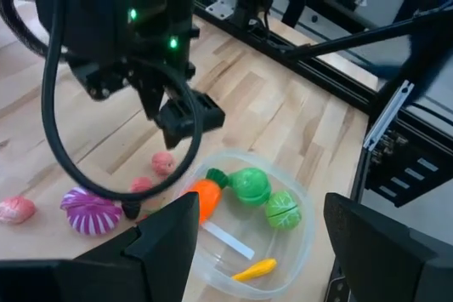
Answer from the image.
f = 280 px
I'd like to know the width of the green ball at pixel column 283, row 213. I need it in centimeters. 4.4 centimeters.
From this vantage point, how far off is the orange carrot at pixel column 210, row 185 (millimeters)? 345 millimeters.
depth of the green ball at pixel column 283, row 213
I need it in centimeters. 35.2 centimeters.
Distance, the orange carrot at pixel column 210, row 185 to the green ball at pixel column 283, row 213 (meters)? 0.100 meters.
